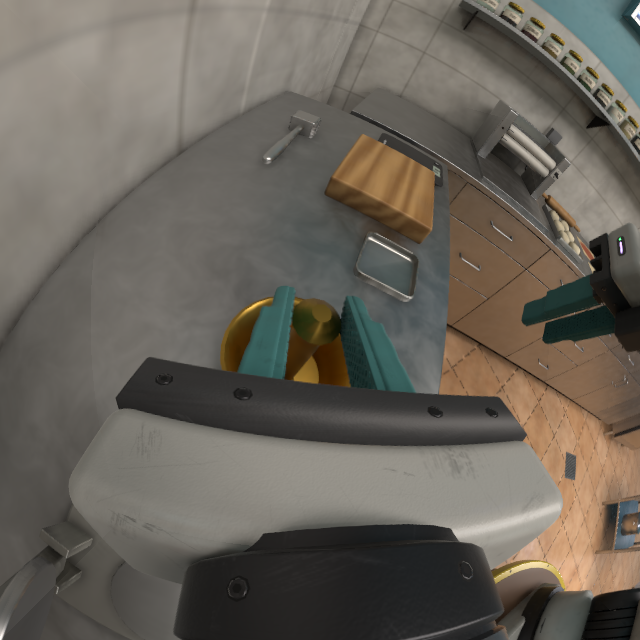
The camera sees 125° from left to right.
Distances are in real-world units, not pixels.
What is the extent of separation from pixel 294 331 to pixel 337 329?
2.6 centimetres

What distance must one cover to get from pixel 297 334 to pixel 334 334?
22 mm

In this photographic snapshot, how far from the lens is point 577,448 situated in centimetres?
168.0

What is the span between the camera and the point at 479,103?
1.048m

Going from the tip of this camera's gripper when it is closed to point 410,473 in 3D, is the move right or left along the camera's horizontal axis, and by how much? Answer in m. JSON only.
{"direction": "right", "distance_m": 0.020}

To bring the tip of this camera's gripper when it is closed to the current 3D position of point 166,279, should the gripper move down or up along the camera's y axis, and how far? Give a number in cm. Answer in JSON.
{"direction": "up", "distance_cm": 4.8}

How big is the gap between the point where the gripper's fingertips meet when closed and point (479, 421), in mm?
129

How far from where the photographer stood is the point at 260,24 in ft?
1.321

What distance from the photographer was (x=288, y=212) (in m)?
0.486

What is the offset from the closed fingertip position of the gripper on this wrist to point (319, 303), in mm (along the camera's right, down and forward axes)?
(1, -2, -13)

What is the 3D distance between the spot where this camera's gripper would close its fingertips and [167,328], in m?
0.238

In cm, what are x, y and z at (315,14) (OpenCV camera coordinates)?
(-1.4, -94.2, 54.6)

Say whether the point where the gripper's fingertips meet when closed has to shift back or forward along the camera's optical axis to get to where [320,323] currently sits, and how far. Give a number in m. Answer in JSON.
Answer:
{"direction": "back", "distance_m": 0.019}

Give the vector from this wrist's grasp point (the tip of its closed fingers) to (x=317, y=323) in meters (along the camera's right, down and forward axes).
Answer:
(0.000, 0.009, -0.020)

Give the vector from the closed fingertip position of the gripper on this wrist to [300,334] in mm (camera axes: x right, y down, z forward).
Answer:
(-10, 16, -17)

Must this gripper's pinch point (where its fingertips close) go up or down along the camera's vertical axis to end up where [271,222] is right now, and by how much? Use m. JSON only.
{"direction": "up", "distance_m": 0.155}

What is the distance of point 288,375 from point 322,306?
9.3 cm

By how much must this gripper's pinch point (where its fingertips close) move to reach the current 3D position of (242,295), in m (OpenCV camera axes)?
(-0.103, -0.026, 0.199)

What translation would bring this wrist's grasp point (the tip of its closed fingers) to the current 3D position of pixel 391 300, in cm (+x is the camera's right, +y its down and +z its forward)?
(11.7, -2.4, 27.7)

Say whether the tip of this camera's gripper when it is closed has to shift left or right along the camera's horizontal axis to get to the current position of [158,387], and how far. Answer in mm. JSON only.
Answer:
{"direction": "left", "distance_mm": 37}
